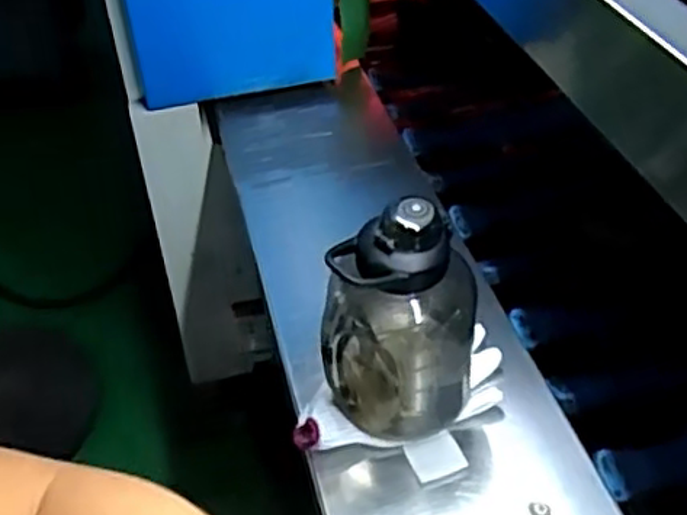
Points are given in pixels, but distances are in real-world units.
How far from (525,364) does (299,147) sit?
0.460 m

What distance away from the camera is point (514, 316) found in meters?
0.924

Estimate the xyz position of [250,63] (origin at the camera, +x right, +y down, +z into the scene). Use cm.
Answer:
(-18.3, -38.0, 157.9)

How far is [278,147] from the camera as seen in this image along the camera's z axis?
1.120 m

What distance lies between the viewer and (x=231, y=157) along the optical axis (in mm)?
1106

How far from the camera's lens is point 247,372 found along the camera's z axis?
153.7cm

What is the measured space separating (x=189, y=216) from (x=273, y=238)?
0.382 metres

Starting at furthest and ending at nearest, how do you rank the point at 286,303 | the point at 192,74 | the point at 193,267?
1. the point at 192,74
2. the point at 193,267
3. the point at 286,303

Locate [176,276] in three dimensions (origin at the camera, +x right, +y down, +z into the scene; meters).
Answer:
(-0.282, 0.029, 1.403)

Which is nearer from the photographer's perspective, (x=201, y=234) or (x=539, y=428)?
(x=539, y=428)

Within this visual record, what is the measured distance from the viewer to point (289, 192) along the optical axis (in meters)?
1.046

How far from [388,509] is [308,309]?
22.5cm

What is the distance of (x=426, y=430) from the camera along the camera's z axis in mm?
776

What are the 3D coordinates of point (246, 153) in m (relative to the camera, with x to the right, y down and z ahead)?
(-0.133, -0.142, 1.109)

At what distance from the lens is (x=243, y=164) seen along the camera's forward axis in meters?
1.093

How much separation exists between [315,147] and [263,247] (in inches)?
8.26

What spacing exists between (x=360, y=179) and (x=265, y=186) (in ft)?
0.404

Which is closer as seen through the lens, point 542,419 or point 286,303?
point 542,419

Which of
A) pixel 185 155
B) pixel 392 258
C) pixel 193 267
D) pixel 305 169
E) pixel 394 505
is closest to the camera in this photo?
pixel 392 258

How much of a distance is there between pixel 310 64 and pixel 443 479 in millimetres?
897

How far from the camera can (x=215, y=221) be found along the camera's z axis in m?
1.324

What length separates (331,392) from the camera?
2.591 ft

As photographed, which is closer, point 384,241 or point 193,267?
point 384,241
